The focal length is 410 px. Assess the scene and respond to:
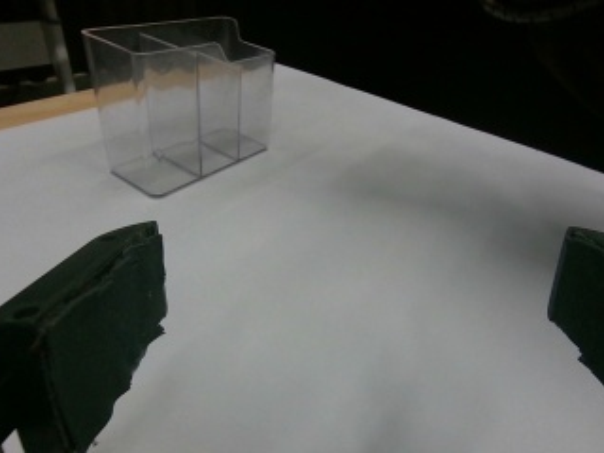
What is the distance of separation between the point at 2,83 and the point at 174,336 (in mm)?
2054

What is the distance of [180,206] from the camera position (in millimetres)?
298

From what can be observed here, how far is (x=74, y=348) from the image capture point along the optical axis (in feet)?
0.206

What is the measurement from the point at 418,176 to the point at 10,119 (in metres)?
0.407

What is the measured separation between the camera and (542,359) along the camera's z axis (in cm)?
21.8

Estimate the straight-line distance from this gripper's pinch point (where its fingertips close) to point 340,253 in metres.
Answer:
0.161

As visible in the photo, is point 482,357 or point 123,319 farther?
point 482,357

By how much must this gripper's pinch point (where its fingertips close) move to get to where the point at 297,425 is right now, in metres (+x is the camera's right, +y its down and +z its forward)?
(-0.016, 0.079, 0.064)

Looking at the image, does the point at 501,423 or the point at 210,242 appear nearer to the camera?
the point at 501,423

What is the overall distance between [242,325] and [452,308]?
12.4cm

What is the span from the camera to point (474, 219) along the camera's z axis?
1.063ft

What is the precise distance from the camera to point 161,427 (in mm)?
171

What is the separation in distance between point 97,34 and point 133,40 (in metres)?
0.028

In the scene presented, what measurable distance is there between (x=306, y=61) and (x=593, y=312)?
64.6 cm

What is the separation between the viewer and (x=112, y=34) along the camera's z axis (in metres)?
0.283

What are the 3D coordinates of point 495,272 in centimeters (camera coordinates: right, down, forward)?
(13.2, 3.2, 27.4)

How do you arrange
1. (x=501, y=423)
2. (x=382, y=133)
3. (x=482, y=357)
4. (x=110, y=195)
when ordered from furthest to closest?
(x=382, y=133) > (x=110, y=195) > (x=482, y=357) > (x=501, y=423)

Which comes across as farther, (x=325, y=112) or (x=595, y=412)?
(x=325, y=112)

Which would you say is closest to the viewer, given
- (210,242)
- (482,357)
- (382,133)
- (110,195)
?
(482,357)

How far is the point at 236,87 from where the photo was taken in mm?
315

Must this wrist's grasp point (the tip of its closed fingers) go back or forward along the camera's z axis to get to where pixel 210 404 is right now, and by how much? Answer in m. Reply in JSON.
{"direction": "forward", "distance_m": 0.068}

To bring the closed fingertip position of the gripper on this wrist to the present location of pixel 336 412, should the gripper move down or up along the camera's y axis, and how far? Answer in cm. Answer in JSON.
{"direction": "down", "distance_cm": 7.6}

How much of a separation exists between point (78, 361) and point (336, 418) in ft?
0.469

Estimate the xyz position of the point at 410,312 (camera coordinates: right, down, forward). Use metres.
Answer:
(0.063, 0.050, 0.237)

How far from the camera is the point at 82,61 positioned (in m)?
1.728

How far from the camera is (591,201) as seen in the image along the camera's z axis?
370 mm

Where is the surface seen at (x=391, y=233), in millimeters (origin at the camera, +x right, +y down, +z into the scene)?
(66, 5, 297)
